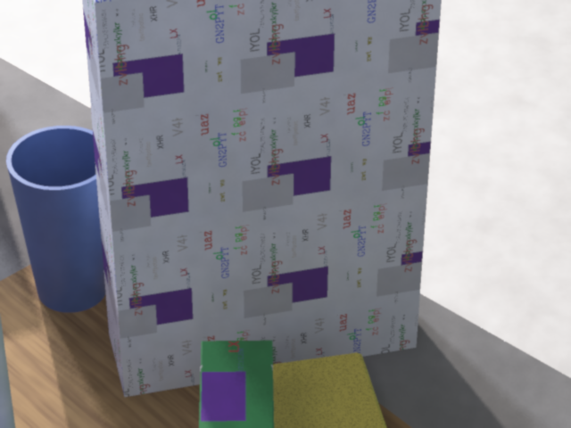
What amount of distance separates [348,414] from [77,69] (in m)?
1.69

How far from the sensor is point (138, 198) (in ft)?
3.29

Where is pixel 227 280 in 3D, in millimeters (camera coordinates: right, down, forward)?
(-36, 40, 1058)

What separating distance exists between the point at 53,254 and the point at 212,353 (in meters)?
0.25

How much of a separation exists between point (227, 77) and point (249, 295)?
6.53 inches

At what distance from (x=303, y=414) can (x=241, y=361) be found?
15.0 cm

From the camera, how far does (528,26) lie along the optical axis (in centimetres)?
275.1

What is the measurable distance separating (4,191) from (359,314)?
0.31 meters

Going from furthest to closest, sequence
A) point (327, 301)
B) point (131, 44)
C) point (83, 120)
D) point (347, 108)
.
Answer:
1. point (83, 120)
2. point (327, 301)
3. point (347, 108)
4. point (131, 44)

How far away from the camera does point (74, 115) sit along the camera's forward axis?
1.33 metres

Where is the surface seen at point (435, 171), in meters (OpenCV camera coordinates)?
(0.213, -0.060, 2.462)

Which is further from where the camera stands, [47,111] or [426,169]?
[47,111]

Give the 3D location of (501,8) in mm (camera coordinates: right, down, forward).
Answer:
(347, -330, 2791)

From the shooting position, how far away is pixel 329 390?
1.05 meters

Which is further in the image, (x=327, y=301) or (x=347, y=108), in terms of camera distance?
(x=327, y=301)

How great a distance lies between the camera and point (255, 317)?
108.4cm

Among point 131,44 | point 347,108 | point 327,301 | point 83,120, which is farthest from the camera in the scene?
point 83,120

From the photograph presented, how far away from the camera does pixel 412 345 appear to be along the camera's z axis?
1.13 meters

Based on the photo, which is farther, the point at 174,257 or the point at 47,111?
the point at 47,111

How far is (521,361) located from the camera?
1.13 meters

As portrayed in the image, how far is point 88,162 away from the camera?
44.89 inches

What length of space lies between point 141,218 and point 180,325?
0.09 m

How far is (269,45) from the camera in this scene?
956mm
